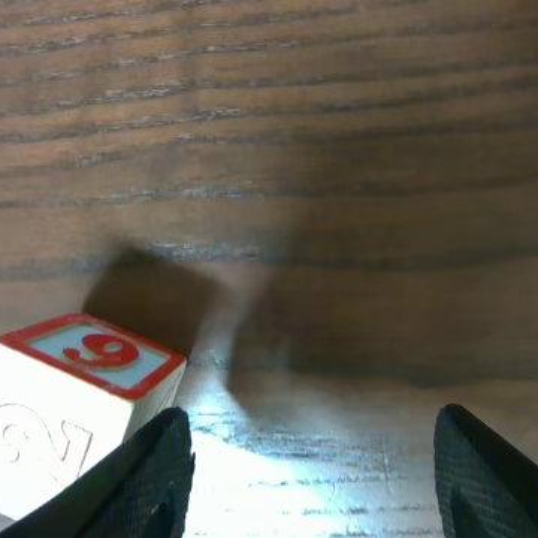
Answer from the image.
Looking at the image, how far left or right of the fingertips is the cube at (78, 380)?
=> Left 4.2 cm
